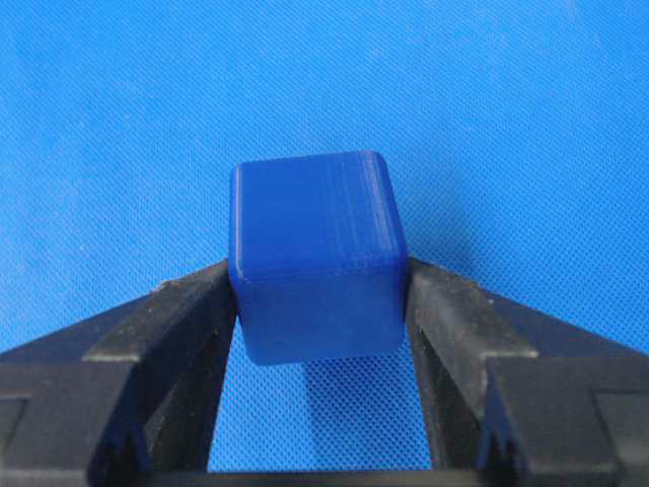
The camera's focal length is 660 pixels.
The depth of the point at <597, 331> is one hundred ninety-seven millimetres.
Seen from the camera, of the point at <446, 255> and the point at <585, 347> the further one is the point at <446, 255>.
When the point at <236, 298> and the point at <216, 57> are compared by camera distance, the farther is the point at <216, 57>.
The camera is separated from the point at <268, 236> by one hundred thirty-five millimetres.
